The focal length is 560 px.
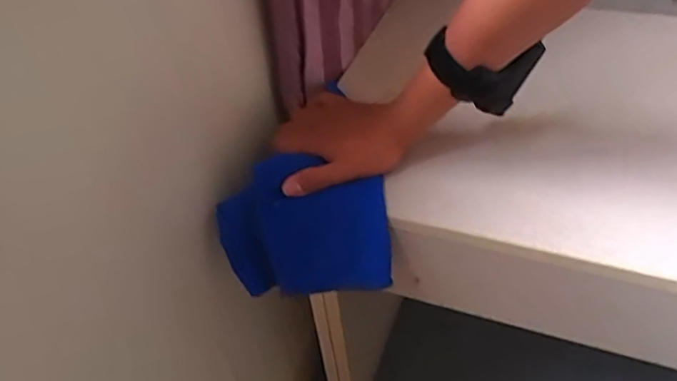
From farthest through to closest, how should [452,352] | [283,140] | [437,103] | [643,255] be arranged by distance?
[452,352] > [283,140] > [437,103] > [643,255]

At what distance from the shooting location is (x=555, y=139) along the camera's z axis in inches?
20.81

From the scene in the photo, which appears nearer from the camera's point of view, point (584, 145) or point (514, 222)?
point (514, 222)

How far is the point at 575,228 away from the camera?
44.3cm

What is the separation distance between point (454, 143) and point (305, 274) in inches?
7.26

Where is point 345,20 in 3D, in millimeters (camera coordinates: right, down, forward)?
(8, -183, 603)

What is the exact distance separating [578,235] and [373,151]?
178mm

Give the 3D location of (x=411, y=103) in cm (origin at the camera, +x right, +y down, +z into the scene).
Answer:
(6.1, -7.3, 47.2)

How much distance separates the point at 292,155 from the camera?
51.1 cm

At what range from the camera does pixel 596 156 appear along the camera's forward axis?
50.7cm

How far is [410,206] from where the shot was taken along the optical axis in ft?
1.56

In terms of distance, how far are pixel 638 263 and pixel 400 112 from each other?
21.8cm

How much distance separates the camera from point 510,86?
482 millimetres

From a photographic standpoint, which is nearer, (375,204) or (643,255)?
(643,255)

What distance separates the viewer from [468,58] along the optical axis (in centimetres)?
42.5

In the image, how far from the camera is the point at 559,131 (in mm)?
534

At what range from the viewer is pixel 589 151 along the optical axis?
1.682 ft

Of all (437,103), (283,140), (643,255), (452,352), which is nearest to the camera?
(643,255)

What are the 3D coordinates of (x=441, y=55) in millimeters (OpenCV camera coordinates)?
(80, -106, 439)

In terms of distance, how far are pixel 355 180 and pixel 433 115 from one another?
0.285 feet

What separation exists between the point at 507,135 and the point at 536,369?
0.47 metres

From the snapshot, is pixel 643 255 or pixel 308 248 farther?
pixel 308 248

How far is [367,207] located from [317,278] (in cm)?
7.6
